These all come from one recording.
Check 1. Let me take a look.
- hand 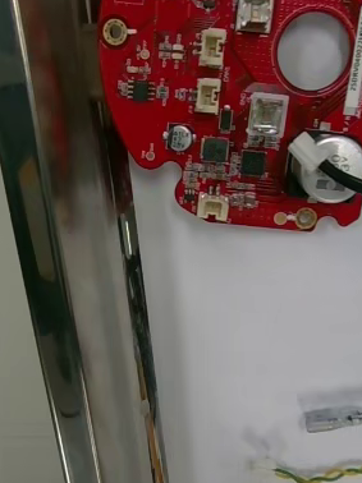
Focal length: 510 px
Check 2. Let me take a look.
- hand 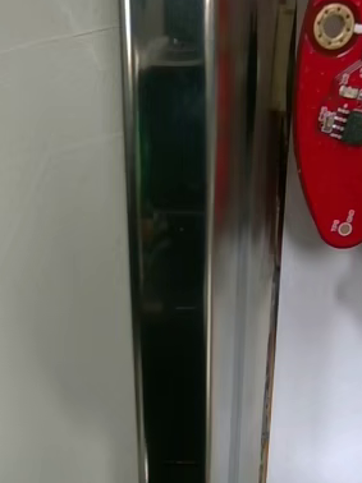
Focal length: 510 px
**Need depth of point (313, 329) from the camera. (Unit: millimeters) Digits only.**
101

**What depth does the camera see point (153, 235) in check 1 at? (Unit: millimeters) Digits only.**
153

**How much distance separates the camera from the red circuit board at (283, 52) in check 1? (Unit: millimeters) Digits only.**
135

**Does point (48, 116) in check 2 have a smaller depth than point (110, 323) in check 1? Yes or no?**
Yes.

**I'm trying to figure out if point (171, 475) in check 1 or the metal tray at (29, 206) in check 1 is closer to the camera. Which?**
metal tray at (29, 206) in check 1

